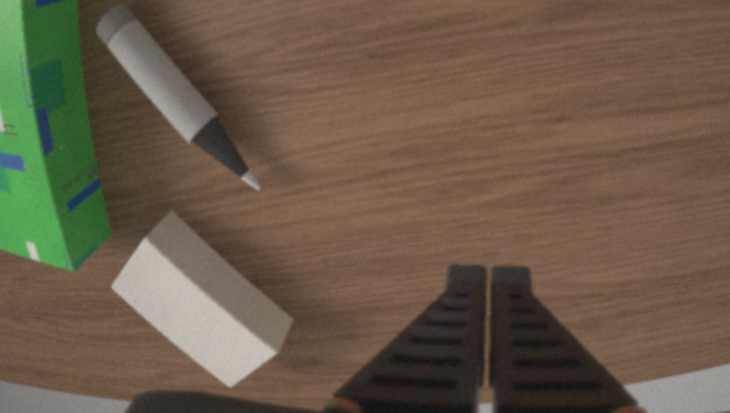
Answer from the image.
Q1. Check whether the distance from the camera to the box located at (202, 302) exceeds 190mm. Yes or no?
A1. yes

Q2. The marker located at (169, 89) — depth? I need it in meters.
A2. The camera is 0.208m from the marker located at (169, 89).

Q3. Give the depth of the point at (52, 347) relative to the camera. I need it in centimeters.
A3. Around 36.2cm.

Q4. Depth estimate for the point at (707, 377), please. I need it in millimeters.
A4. I'd estimate 1306mm.

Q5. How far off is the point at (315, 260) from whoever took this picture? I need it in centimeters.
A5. About 25.5cm from the camera.

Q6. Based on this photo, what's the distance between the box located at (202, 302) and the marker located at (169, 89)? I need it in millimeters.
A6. roughly 104mm

